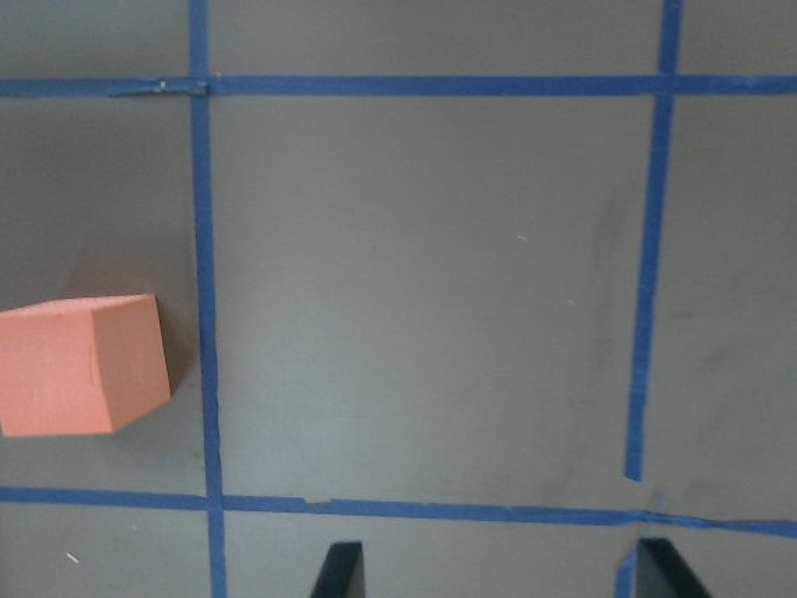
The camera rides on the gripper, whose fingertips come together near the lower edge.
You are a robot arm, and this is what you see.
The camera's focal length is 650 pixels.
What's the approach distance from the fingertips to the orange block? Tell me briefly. 15.5 cm forward.
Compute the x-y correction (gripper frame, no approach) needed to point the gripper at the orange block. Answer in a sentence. Move the gripper 19.1 cm to the left and 3.1 cm up.
